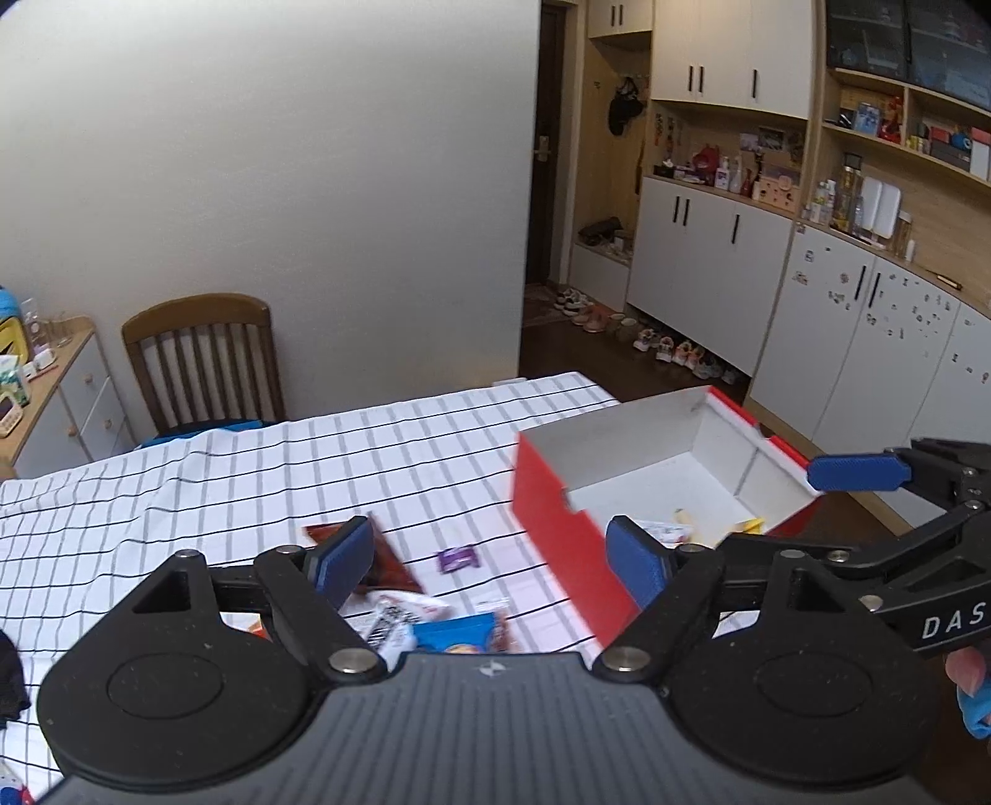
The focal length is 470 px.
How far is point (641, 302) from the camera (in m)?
2.47
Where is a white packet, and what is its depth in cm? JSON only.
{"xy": [400, 613], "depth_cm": 32.7}
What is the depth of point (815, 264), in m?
1.44
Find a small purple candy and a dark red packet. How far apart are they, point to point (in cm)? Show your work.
Small purple candy: at (459, 559), depth ≈ 42.1 cm
Dark red packet: at (391, 567), depth ≈ 38.4 cm
Difference in the image plane ≈ 5.8 cm
Depth difference = 42.1 - 38.4 = 3.7 cm
Distance = sqrt(difference in the image plane^2 + depth difference^2) = sqrt(5.8^2 + 3.7^2) = 6.9 cm
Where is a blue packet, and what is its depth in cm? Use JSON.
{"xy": [459, 632], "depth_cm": 31.5}
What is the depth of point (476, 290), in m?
1.31
